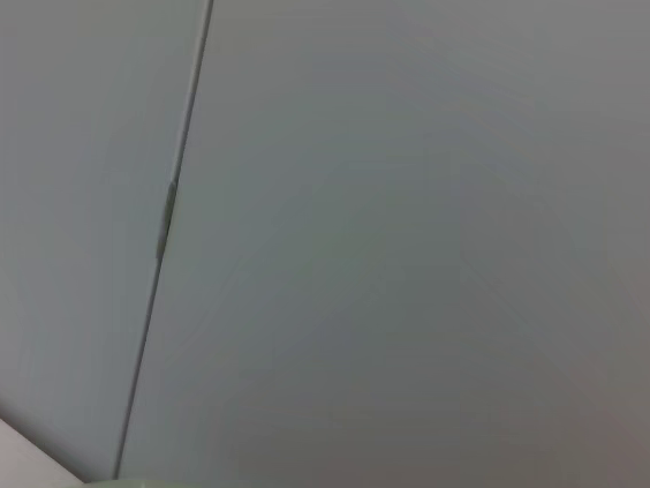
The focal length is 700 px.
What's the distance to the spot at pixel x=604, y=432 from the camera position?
Roughly 311 mm from the viewpoint.
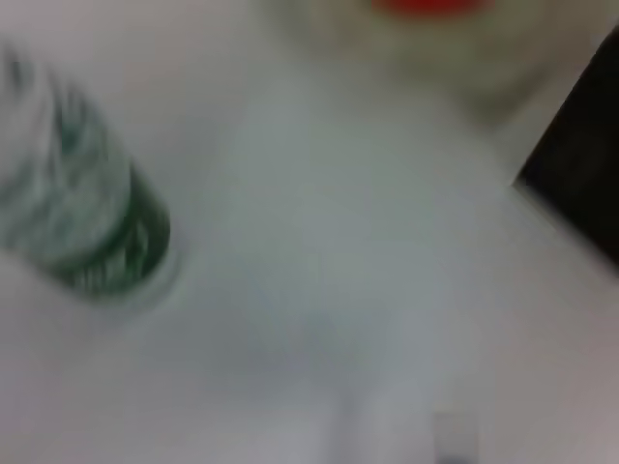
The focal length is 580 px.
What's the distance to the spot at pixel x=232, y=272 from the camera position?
Roughly 288 mm from the viewpoint.
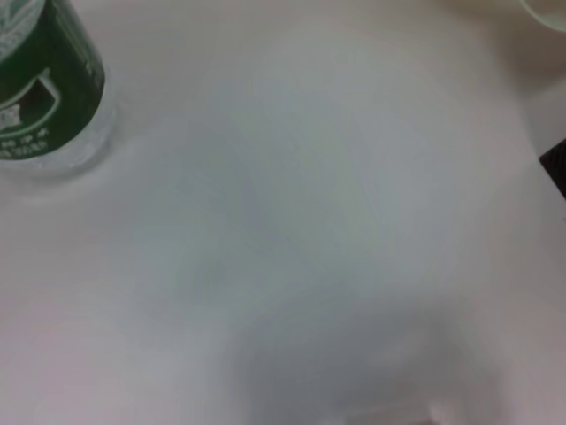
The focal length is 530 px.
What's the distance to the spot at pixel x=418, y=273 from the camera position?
Roughly 213 mm from the viewpoint.
